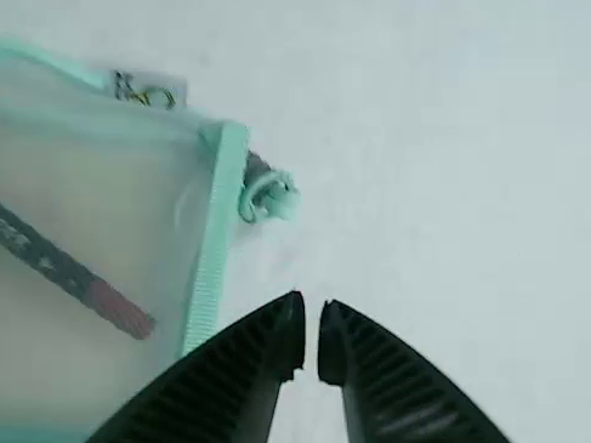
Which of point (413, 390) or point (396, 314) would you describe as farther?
point (396, 314)

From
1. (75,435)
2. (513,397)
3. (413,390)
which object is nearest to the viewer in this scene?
(413,390)

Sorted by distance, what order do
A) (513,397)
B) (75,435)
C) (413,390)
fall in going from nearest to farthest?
1. (413,390)
2. (75,435)
3. (513,397)

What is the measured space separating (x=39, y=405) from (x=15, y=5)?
0.525ft

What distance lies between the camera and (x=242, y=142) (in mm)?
241

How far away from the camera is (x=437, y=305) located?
0.852 ft

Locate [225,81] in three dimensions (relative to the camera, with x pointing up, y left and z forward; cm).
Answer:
(6.4, 3.2, 25.6)

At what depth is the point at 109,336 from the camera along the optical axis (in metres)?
0.214

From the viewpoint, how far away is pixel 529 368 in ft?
0.873

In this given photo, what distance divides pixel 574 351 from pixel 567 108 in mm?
144

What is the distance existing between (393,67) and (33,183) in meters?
0.180

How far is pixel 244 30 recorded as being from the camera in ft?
0.871

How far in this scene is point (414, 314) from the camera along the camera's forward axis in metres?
0.255

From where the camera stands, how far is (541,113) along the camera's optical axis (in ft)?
1.026

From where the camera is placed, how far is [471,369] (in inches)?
10.08

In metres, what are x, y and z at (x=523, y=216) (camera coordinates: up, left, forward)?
(0.003, -0.124, 0.289)

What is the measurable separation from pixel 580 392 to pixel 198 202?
0.213 metres

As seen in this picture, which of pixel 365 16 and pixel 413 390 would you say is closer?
pixel 413 390

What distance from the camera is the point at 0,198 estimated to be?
0.704 feet

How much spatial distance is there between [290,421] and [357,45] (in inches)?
7.35

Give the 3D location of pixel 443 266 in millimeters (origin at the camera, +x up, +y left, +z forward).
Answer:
(-22, -73, 266)

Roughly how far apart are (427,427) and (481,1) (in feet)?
0.986

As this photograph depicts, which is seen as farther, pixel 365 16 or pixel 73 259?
pixel 365 16
